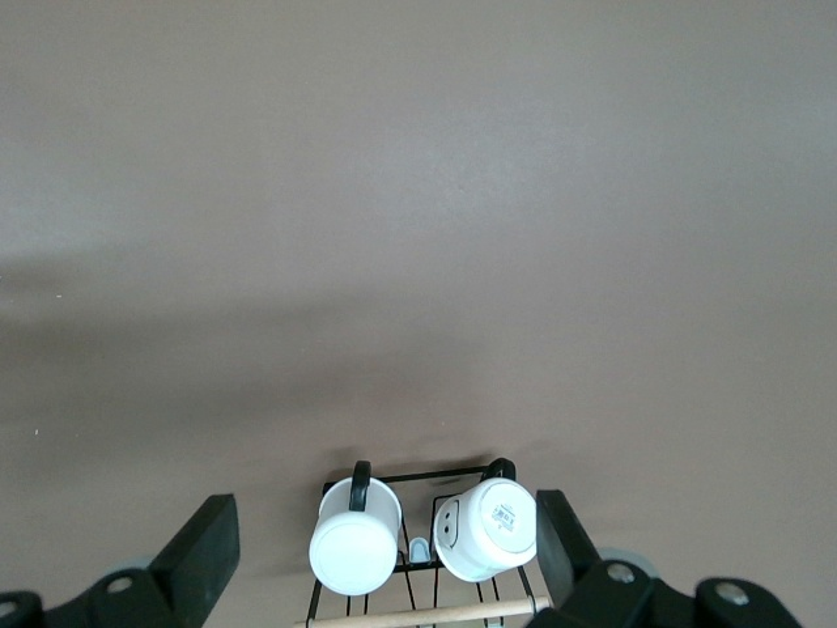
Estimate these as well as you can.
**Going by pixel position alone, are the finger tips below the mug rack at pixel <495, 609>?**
No

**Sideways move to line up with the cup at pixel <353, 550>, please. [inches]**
Left by 2.0 inches

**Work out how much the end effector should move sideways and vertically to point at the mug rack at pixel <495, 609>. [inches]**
Right by 3.3 inches; down by 10.2 inches

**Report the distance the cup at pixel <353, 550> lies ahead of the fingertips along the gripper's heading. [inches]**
11.6 inches

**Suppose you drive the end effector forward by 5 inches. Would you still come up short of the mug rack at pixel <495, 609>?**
Yes

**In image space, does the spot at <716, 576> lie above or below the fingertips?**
Below

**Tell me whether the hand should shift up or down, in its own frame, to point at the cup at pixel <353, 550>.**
Down

